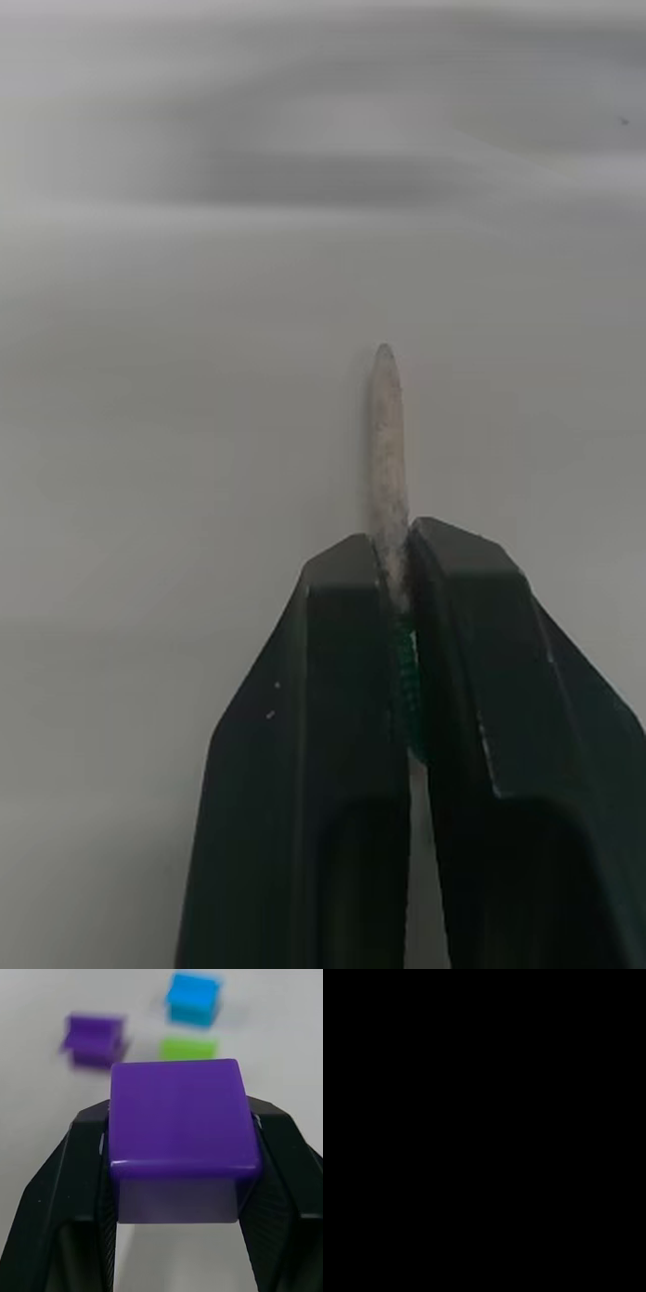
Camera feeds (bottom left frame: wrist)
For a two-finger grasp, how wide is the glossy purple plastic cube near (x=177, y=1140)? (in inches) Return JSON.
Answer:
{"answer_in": 1.1}
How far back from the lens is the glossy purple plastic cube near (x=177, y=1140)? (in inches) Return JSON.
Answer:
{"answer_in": 2.8}
